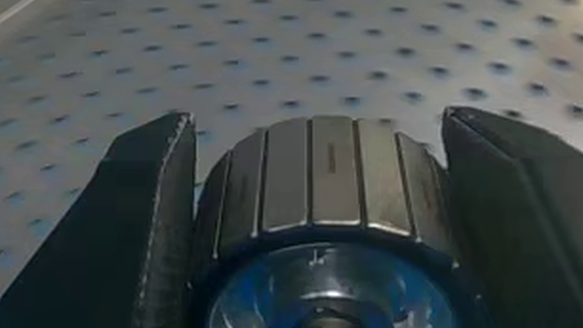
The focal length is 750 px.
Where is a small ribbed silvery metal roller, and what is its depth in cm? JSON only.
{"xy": [334, 300], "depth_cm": 7.9}
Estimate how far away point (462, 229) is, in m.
0.09
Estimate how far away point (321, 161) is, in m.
0.09
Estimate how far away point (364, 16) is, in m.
0.29
